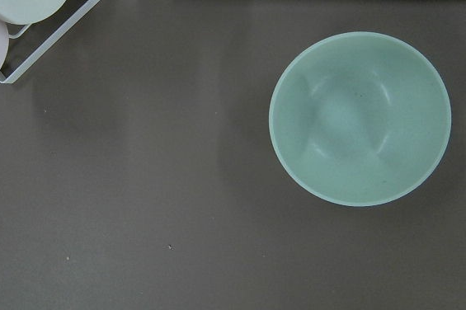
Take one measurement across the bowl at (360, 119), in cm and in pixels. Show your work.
Actual size ≈ 13.7 cm
Edges: (360, 32), (360, 205)
Size in pixels = 205 - 32 = 173 px
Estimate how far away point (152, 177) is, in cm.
38.5
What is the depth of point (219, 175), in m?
0.375
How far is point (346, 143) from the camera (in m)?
0.353
